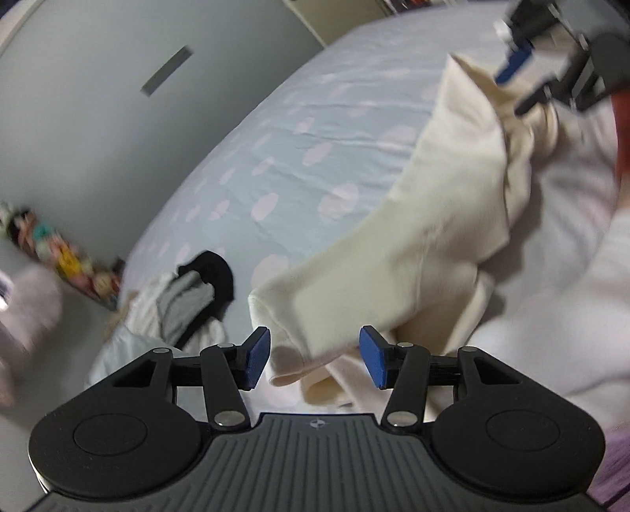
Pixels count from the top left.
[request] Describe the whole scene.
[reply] A black gripper with blue fingertips reaches over a bed with a light blue patterned sheet, where a cream-coloured piece of fabric is stretched out. Another dark gripper is at the upper right, by the far end of the fabric. A small pile of black, grey and white cloth lies on the left, with a row of colourful toys blurred beyond it near a grey wall.
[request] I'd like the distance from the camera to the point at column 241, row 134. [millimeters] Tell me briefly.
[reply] 1054 millimetres, roughly.
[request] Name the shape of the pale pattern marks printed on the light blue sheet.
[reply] The marks are roundish dots.
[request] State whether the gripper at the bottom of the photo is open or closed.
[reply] The gripper is open, with a gap between its two blue-tipped fingers.
